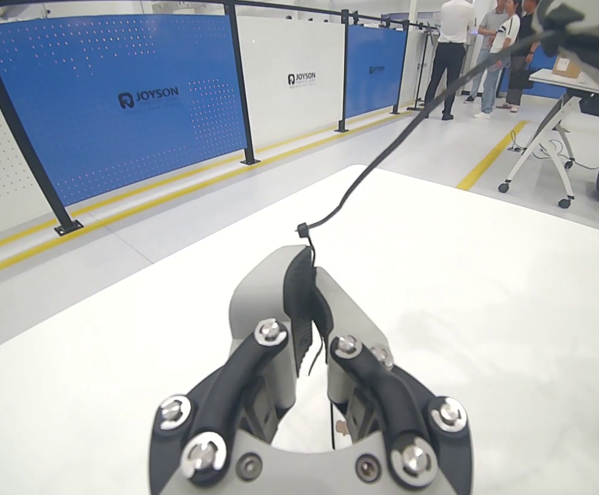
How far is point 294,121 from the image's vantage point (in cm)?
290.0

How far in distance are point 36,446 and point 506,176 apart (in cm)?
289.1

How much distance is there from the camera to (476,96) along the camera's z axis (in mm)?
4301

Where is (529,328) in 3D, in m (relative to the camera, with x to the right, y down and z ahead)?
(0.269, 0.094, 0.312)

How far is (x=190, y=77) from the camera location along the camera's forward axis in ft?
6.380

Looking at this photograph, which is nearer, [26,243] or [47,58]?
[47,58]

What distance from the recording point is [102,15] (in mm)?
1468

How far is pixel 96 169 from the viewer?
5.634 ft

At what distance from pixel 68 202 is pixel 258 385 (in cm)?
210.0

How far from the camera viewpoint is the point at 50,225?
1676 mm

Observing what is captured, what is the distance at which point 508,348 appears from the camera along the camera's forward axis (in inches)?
11.48

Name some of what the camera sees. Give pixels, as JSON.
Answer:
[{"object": "black zip tie", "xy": [396, 137]}]

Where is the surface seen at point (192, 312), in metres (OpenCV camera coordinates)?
(-0.135, 0.082, 0.357)

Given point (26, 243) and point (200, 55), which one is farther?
point (200, 55)

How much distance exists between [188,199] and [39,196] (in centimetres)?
83.3

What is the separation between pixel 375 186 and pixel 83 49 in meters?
1.764

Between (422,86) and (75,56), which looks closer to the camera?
(75,56)

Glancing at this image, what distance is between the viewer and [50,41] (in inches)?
53.20
